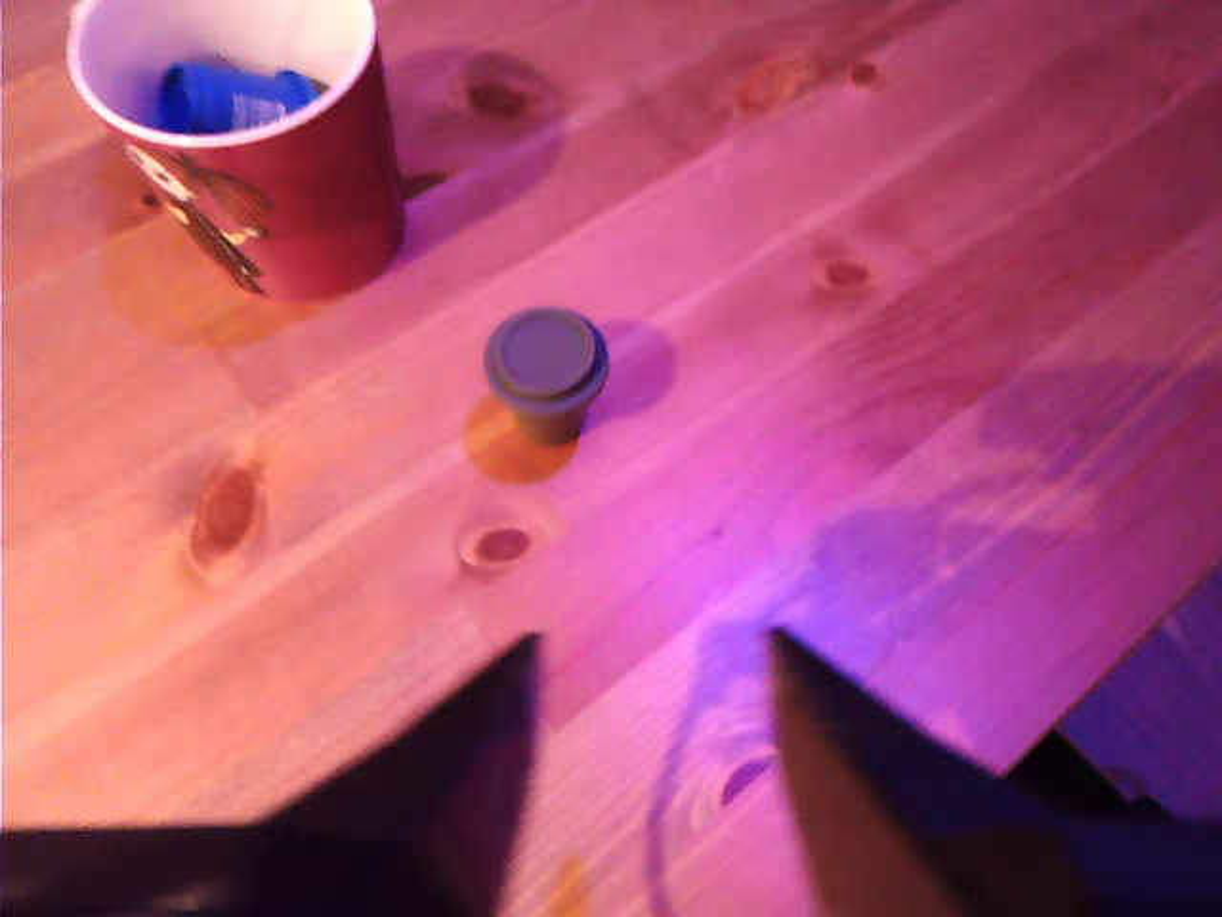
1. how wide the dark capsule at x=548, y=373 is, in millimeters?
34 mm.
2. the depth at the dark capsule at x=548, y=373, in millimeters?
243 mm.
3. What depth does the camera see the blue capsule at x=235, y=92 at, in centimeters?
26.4 cm.
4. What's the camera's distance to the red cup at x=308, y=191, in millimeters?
248 mm.
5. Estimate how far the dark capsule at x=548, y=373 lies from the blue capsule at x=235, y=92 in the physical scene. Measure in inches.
5.2 in.
